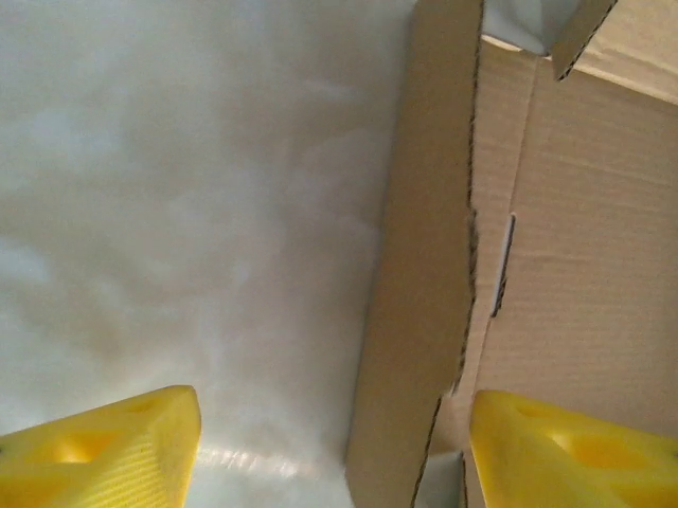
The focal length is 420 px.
Query: What's the z-distance of the paper box near column 573, row 212 from the camera? Not visible? Then just say missing.
Result: Around 16.8 cm
